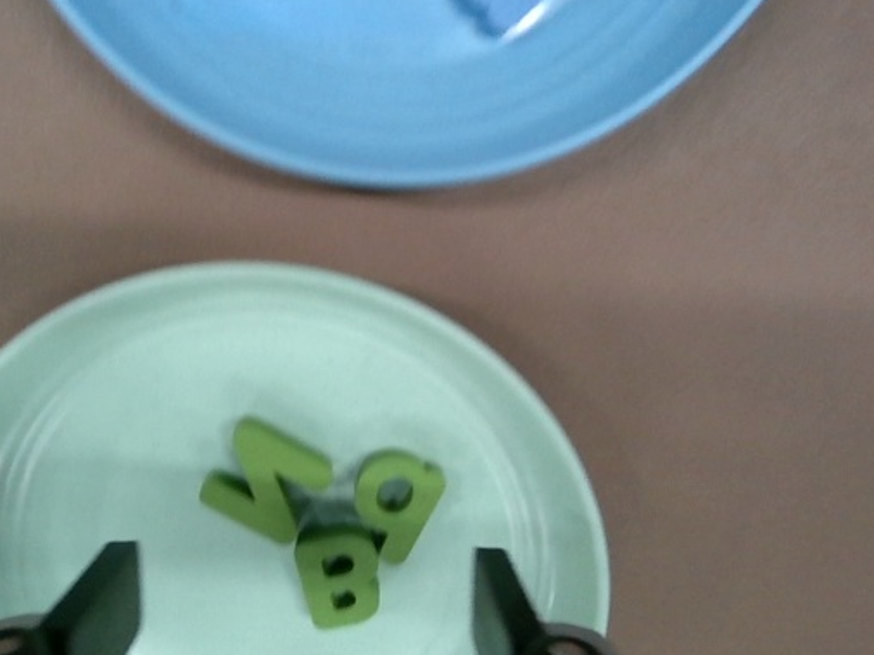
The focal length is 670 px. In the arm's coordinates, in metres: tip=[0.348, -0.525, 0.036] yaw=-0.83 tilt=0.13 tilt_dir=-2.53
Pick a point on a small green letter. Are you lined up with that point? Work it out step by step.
Small green letter: at (337, 559)
Spot straight below the gripper: (315, 524)
Offset right in the image ≈ 0.006 m
Offset up in the image ≈ -0.011 m
Image right, in the arm's axes = (cos(yaw), sin(yaw)) = (cos(-0.83), sin(-0.83)) = (0.675, -0.738)
Image up, in the arm's axes = (-sin(yaw), cos(yaw)) = (0.738, 0.675)
Move = offset right * image right + offset up * image up = 0.006 * (0.675, -0.738) + (-0.011) * (0.738, 0.675) = (-0.004, -0.012) m
Goal = tip + move = (0.348, -0.525) + (-0.004, -0.012) = (0.344, -0.537) m
Distance to move = sqrt((-0.004)^2 + (-0.012)^2) = 0.013 m
Lined up (within 0.02 m)? 0.013 < 0.02, so yes
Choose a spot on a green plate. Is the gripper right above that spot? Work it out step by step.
Green plate: at (85, 439)
Spot straight below the gripper: (315, 524)
Offset right in the image ≈ -0.066 m
Offset up in the image ≈ 0.026 m
Image right, in the arm's axes = (cos(yaw), sin(yaw)) = (cos(-0.83), sin(-0.83)) = (0.675, -0.738)
Image up, in the arm's axes = (-sin(yaw), cos(yaw)) = (0.738, 0.675)
Move = offset right * image right + offset up * image up = -0.066 * (0.675, -0.738) + 0.026 * (0.738, 0.675) = (-0.025, 0.066) m
Goal = tip + move = (0.348, -0.525) + (-0.025, 0.066) = (0.323, -0.459) m
Distance to move = sqrt((-0.025)^2 + 0.066^2) = 0.071 m
Lined up (within 0.02 m)? 0.071 >= 0.02, so no
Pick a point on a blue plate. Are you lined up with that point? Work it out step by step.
Blue plate: at (299, 37)
Spot straight below the gripper: (315, 524)
Offset right in the image ≈ 0.000 m
Offset up in the image ≈ 0.132 m
Image right, in the arm's axes = (cos(yaw), sin(yaw)) = (cos(-0.83), sin(-0.83)) = (0.675, -0.738)
Image up, in the arm's axes = (-sin(yaw), cos(yaw)) = (0.738, 0.675)
Move = offset right * image right + offset up * image up = 0.000 * (0.675, -0.738) + 0.132 * (0.738, 0.675) = (0.097, 0.089) m
Goal = tip + move = (0.348, -0.525) + (0.097, 0.089) = (0.445, -0.436) m
Distance to move = sqrt(0.097^2 + 0.089^2) = 0.132 m
Lined up (within 0.02 m)? 0.132 >= 0.02, so no
